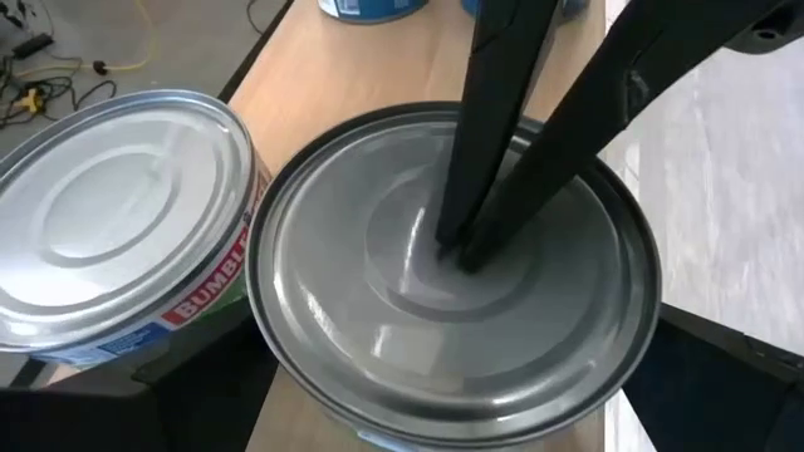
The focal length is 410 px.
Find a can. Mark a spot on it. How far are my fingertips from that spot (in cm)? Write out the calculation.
Where the fingertips would meet: pixel (443, 301), depth ≈ 11.0 cm
Can: pixel (454, 359), depth ≈ 7.9 cm
Forward = object depth - fingertip depth = 7.9 - 11.0 = -3.1 cm
Right of the fingertips ≈ -0.1 cm
Down from the fingertips ≈ 0.6 cm
Total distance = √(forward² + right² + down²) = √((-3.1)² + (-0.1)² + 0.6²) = 3.2 cm
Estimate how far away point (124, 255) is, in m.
0.098
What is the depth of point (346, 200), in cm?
9.6
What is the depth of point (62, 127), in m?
0.124
